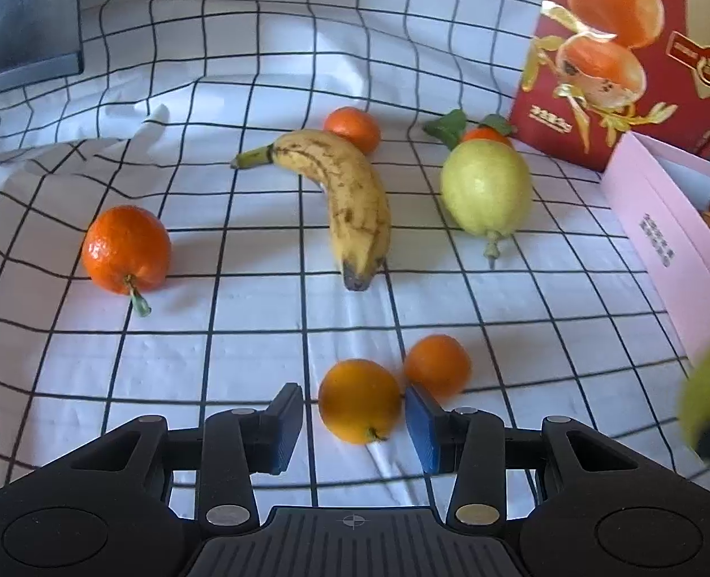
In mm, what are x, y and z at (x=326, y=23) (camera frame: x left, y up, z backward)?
(24, 223, -308)

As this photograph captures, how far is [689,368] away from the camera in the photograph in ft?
0.699

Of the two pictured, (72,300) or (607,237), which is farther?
(607,237)

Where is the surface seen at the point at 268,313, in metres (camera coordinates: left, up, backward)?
(0.044, -0.013, -0.215)

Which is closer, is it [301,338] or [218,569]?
[218,569]

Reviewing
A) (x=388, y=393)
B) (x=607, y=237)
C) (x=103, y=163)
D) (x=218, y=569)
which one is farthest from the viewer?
(x=607, y=237)

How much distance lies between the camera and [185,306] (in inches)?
8.32

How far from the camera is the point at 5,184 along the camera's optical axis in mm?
199

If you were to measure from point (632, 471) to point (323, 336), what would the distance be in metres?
0.161

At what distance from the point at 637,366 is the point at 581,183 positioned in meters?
0.198

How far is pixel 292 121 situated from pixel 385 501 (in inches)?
10.92

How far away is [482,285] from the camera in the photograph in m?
0.244

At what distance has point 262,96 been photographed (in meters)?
0.305

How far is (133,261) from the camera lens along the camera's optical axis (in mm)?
187

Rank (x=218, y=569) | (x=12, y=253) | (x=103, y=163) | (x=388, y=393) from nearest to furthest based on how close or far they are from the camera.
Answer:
1. (x=218, y=569)
2. (x=388, y=393)
3. (x=12, y=253)
4. (x=103, y=163)

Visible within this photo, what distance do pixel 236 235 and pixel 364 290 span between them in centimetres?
9.1

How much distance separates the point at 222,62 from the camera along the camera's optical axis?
12.26 inches

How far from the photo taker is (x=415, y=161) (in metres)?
0.329

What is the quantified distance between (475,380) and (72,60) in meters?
0.320

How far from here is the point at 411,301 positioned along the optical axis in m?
0.229

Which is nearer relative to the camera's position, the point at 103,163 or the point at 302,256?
the point at 302,256

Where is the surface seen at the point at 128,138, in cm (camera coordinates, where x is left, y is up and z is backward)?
(18.6, 12.3, -29.7)

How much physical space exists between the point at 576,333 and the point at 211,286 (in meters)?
0.211
